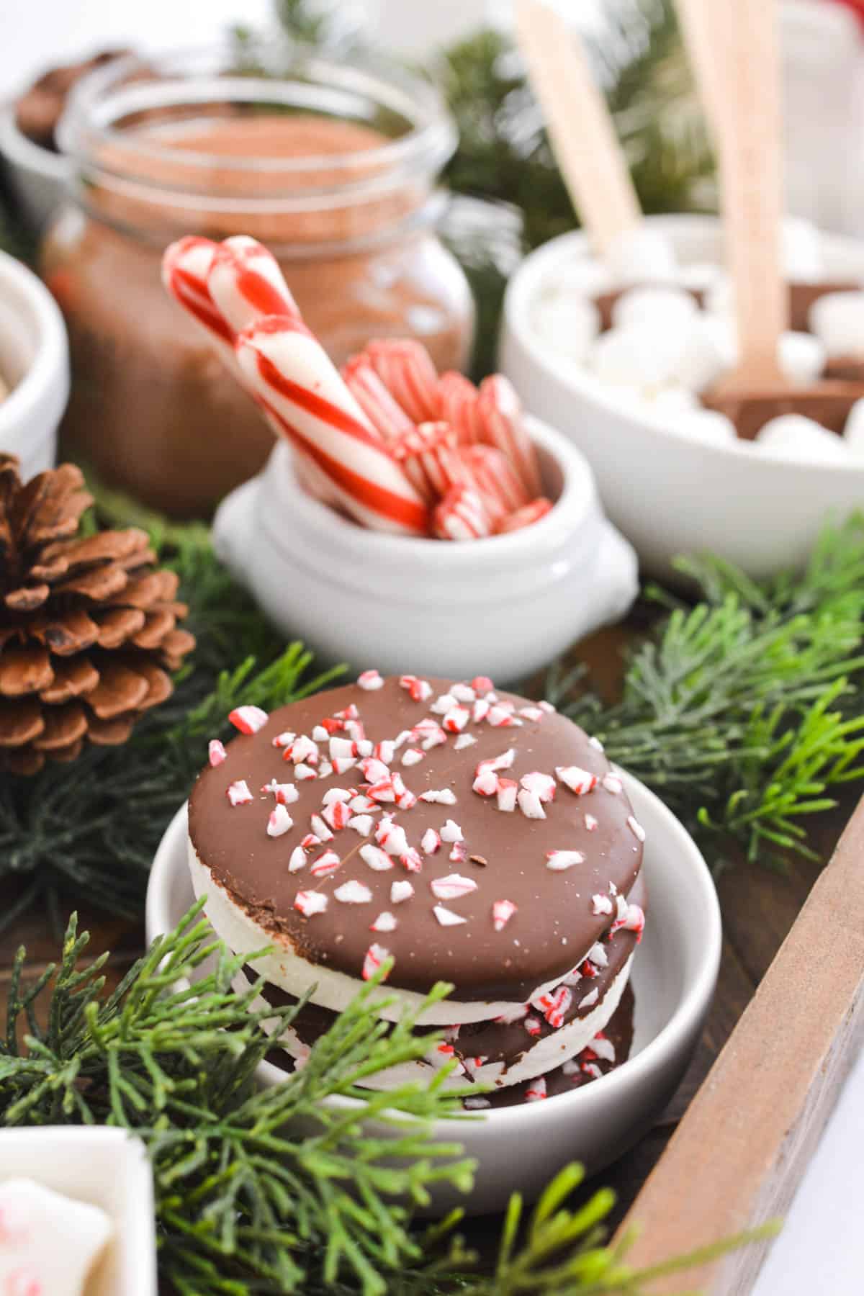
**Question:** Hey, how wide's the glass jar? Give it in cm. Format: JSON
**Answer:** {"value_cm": 10}

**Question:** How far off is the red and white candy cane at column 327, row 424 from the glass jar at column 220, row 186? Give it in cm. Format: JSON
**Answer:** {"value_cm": 10}

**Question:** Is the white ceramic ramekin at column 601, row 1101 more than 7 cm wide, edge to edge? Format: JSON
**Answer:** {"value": true}

